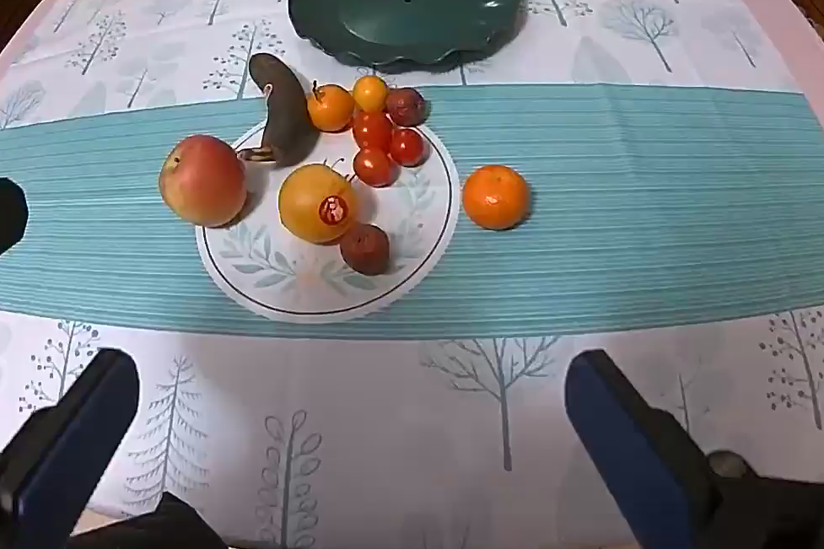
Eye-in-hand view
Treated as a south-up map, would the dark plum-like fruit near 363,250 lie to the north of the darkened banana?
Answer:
yes
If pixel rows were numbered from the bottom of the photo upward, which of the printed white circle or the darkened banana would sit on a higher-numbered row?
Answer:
the darkened banana
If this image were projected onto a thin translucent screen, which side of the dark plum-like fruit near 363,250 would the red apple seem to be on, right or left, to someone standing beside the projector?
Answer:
left
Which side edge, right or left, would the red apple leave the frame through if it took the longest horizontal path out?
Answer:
right
